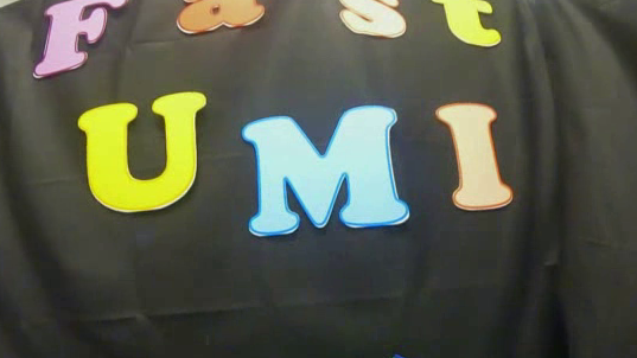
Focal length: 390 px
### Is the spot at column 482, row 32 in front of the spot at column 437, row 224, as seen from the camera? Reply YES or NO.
NO

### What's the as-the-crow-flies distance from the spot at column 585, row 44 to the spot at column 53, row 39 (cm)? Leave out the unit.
142.0

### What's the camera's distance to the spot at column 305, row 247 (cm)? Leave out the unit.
84.4

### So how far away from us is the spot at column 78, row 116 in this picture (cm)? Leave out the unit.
84.3

